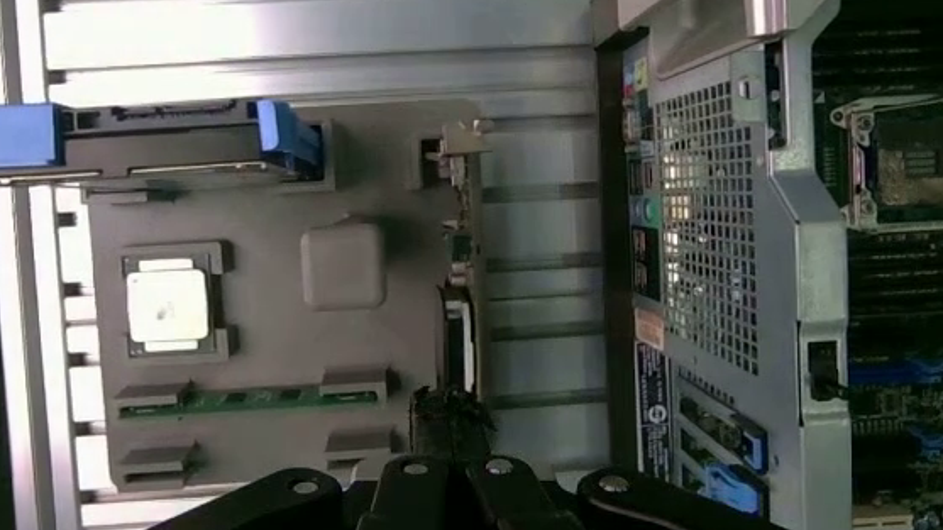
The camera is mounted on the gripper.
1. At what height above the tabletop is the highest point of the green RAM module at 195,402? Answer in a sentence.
The top of the green RAM module at 195,402 is 32 millimetres above the tabletop.
